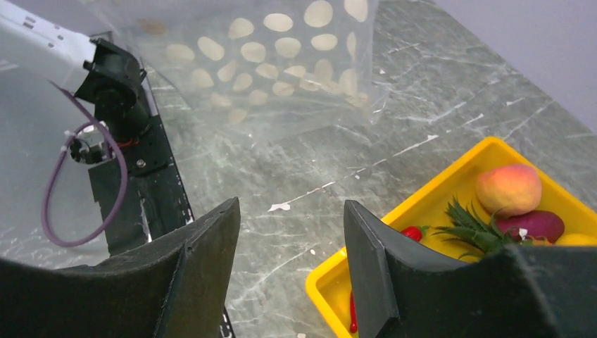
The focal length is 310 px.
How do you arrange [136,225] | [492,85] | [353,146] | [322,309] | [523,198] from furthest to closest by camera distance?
[492,85] → [353,146] → [136,225] → [523,198] → [322,309]

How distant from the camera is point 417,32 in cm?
69.7

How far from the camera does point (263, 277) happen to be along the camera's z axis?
0.41 meters

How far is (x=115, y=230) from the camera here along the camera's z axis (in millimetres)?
430

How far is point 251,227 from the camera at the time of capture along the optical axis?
444 mm

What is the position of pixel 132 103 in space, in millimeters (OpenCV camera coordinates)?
(-252, -93, 444)

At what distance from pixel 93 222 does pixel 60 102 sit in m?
0.27

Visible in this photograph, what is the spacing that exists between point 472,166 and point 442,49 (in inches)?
12.86

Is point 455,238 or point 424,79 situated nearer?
point 455,238

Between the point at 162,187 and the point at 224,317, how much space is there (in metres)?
0.22

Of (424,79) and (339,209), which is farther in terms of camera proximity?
(424,79)

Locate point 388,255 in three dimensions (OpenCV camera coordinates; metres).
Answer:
(0.021, 0.023, 0.078)

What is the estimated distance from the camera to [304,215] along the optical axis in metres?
0.46

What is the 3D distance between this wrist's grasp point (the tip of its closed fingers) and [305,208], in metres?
0.32

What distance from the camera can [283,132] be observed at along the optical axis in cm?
52.1

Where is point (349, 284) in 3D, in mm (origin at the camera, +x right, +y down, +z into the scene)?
(60, 154, 401)

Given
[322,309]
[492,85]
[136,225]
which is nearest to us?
[322,309]

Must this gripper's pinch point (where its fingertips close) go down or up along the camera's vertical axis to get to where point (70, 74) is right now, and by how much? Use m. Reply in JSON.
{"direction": "up", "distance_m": 0.137}

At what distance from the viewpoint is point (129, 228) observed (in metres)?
0.43

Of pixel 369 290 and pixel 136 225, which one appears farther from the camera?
pixel 136 225

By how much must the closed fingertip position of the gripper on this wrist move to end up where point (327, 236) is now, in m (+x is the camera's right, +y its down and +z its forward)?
(0.040, 0.080, 0.291)

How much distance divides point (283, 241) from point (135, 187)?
0.24m

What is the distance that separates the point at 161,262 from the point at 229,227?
0.06 meters

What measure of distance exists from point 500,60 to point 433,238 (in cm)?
46.6

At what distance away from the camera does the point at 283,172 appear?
493 mm

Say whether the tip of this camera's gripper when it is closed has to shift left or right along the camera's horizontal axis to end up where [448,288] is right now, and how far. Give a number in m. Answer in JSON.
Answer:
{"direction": "right", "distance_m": 0.028}

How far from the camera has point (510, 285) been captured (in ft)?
0.12
